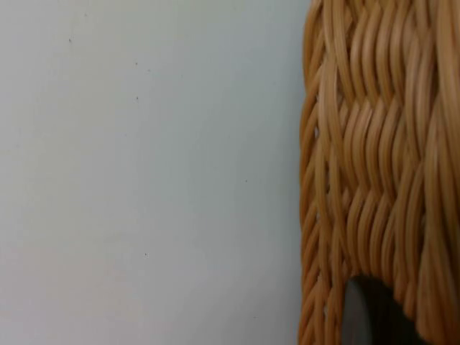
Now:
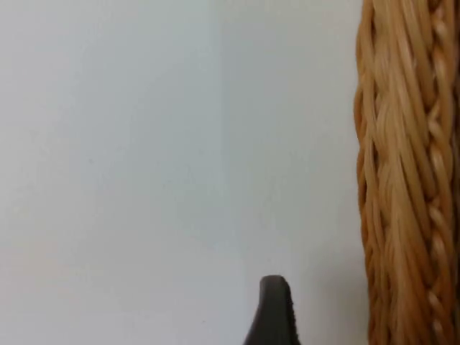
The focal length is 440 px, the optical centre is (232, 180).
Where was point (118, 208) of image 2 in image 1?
out of view
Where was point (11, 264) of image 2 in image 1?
out of view
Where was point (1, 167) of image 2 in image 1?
out of view
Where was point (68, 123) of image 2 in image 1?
out of view
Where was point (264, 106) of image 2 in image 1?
out of view
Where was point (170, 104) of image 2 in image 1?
out of view
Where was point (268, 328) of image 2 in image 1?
on the gripper
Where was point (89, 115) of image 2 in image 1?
out of view
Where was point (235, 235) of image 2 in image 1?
out of view
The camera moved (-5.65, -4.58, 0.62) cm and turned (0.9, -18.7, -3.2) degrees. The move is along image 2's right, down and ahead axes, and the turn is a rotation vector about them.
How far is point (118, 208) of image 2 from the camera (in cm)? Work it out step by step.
In image 1: out of view, so can't triangulate
Depth by eye: about 17.6 cm
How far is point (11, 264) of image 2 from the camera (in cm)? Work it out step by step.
In image 1: out of view, so can't triangulate
Depth by eye: about 16.9 cm
